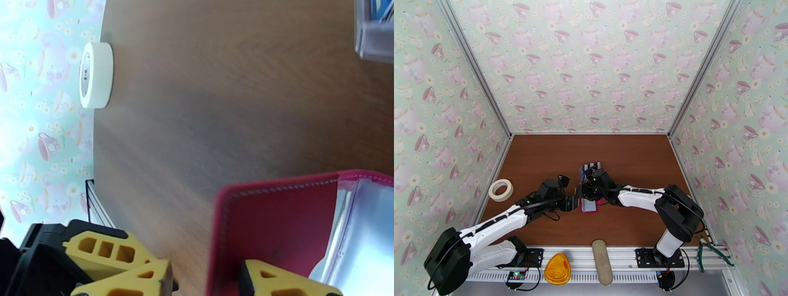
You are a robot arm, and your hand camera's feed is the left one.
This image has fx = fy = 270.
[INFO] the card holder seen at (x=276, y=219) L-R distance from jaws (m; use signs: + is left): -0.020
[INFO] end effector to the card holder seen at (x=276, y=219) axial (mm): 10
